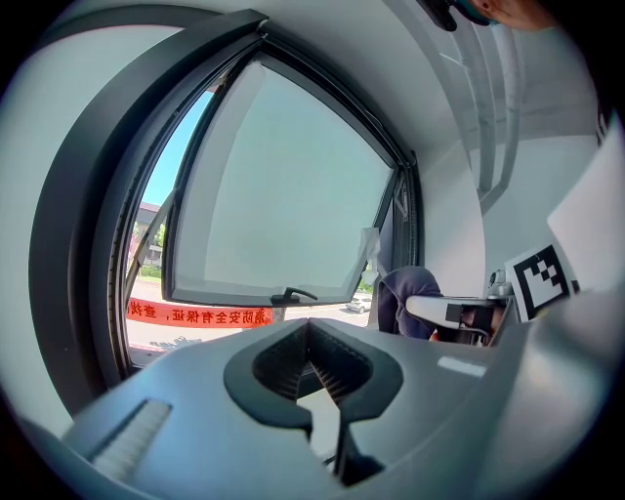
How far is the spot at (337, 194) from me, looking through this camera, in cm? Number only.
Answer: 57.0
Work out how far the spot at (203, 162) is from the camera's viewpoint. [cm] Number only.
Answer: 30.2
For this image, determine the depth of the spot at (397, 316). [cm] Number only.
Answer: 18.1
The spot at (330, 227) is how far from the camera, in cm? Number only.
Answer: 59.6
